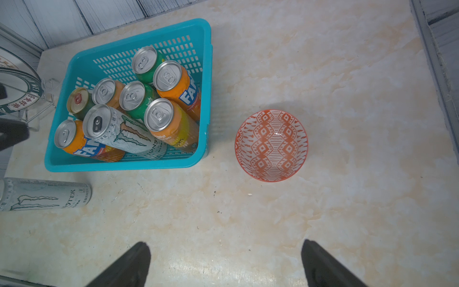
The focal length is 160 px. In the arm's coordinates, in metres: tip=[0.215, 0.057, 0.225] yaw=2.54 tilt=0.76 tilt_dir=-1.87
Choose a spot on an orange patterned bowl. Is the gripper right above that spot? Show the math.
Orange patterned bowl: at (271, 136)
Where the gripper would land: (258, 211)
Error right in the image ≈ 0.032 m
Error up in the image ≈ 0.127 m
Image right, in the arm's axes = (cos(yaw), sin(yaw)) = (cos(2.54), sin(2.54)) = (-0.824, 0.566)
Image up, in the arm's axes = (-sin(yaw), cos(yaw)) = (-0.566, -0.824)
Move = error right * image right + error up * image up = 0.032 * (-0.824, 0.566) + 0.127 * (-0.566, -0.824) = (-0.098, -0.087) m
Target = tip + move = (0.215, 0.057) + (-0.098, -0.087) = (0.117, -0.030) m
Distance to move = sqrt((-0.098)^2 + (-0.087)^2) = 0.131 m
Lined up (within 0.02 m)? 0.131 >= 0.02, so no
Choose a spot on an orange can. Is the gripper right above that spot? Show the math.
Orange can: at (174, 83)
Where the gripper would land: (258, 211)
Error right in the image ≈ -0.118 m
Error up in the image ≈ 0.192 m
Image right, in the arm's axes = (cos(yaw), sin(yaw)) = (cos(2.54), sin(2.54)) = (-0.824, 0.566)
Image up, in the arm's axes = (-sin(yaw), cos(yaw)) = (-0.566, -0.824)
Move = error right * image right + error up * image up = -0.118 * (-0.824, 0.566) + 0.192 * (-0.566, -0.824) = (-0.011, -0.225) m
Target = tip + move = (0.215, 0.057) + (-0.011, -0.225) = (0.204, -0.168) m
Distance to move = sqrt((-0.011)^2 + (-0.225)^2) = 0.225 m
Lined up (within 0.02 m)? 0.225 >= 0.02, so no
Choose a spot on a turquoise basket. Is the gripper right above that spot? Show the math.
Turquoise basket: at (182, 41)
Where the gripper would land: (258, 211)
Error right in the image ≈ -0.132 m
Error up in the image ≈ 0.307 m
Image right, in the arm's axes = (cos(yaw), sin(yaw)) = (cos(2.54), sin(2.54)) = (-0.824, 0.566)
Image up, in the arm's axes = (-sin(yaw), cos(yaw)) = (-0.566, -0.824)
Move = error right * image right + error up * image up = -0.132 * (-0.824, 0.566) + 0.307 * (-0.566, -0.824) = (-0.065, -0.328) m
Target = tip + move = (0.215, 0.057) + (-0.065, -0.328) = (0.150, -0.271) m
Distance to move = sqrt((-0.065)^2 + (-0.328)^2) = 0.334 m
Lined up (within 0.02 m)? 0.334 >= 0.02, so no
